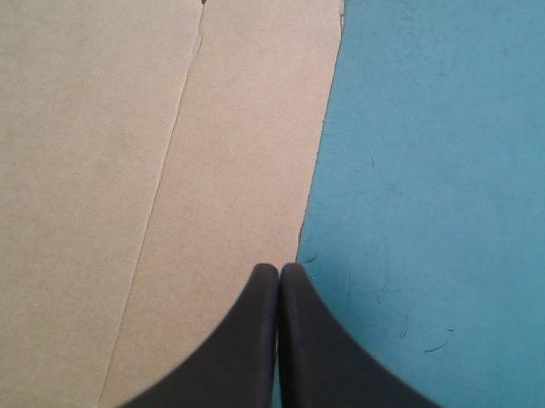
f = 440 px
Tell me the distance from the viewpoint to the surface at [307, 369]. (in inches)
2.9 in.
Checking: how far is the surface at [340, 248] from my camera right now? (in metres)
0.272 m.
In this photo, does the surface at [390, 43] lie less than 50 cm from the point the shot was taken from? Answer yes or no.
Yes.
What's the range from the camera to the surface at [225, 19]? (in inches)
12.0 in.
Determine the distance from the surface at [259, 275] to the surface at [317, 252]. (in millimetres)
166 mm.
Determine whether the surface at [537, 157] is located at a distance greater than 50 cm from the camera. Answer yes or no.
No.
